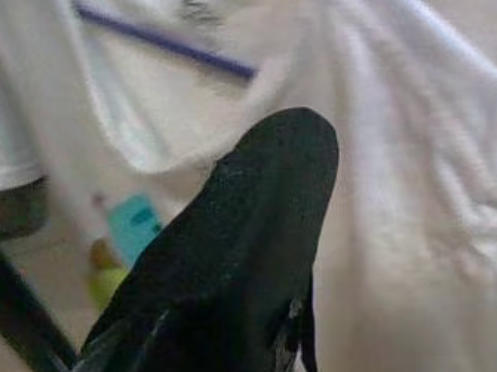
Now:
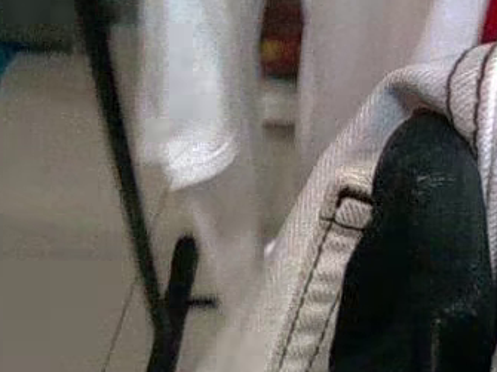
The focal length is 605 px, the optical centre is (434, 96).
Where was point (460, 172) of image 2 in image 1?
on the gripper
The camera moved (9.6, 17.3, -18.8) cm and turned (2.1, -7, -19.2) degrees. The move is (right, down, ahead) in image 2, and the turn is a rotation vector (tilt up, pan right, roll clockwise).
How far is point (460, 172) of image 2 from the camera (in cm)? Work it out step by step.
Same point in image 1: it moves with the camera, so can't triangulate
Estimated depth: about 7.1 cm
